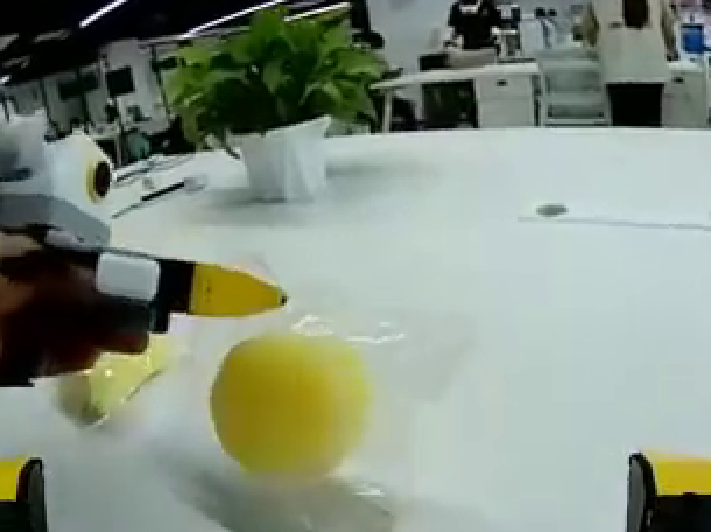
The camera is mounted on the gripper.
Between the potted plant located at x=273, y=82 and the yellow ball located at x=290, y=402, the distance is 535 millimetres.
Width-wise, the yellow ball located at x=290, y=402 comes in at 86 millimetres.
Comparing the yellow ball located at x=290, y=402 with the potted plant, the object at greater depth is the potted plant.
